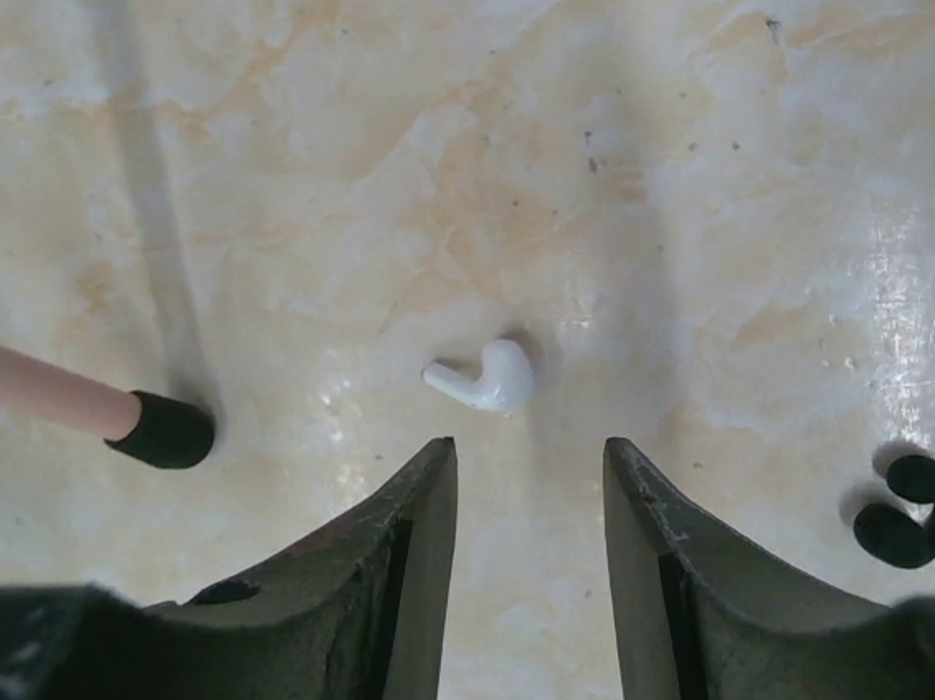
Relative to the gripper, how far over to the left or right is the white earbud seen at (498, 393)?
0.4 in left
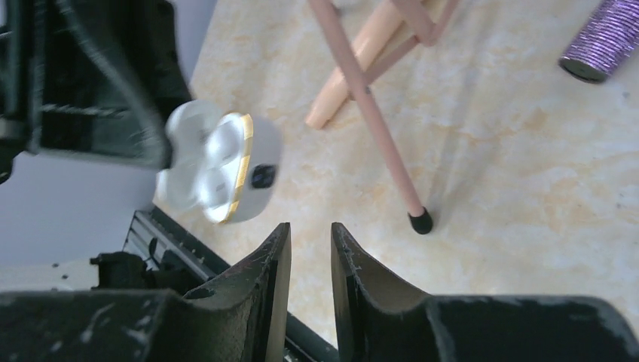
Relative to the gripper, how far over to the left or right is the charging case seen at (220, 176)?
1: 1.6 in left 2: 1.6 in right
1
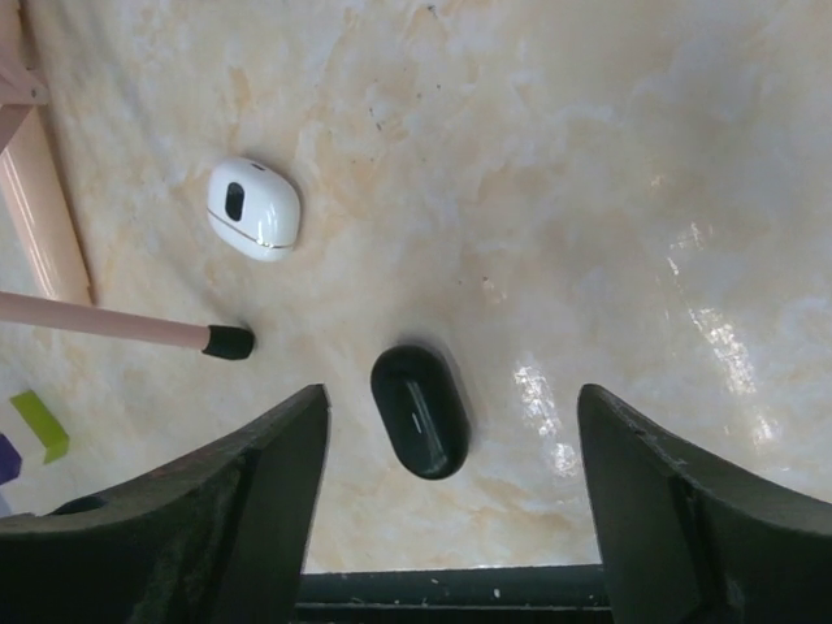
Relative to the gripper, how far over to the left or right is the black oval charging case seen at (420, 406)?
0.7 in left
